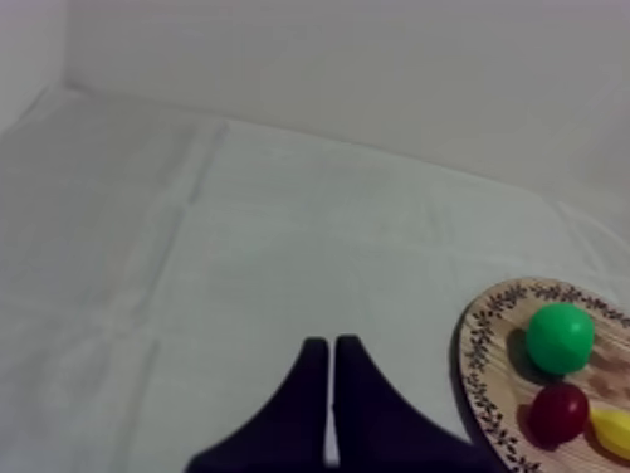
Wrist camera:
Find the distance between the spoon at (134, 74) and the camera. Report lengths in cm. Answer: Not in this picture.
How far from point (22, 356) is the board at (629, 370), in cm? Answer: ~56.9 centimeters.
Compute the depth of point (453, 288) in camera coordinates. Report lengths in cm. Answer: ~47.7 centimeters.
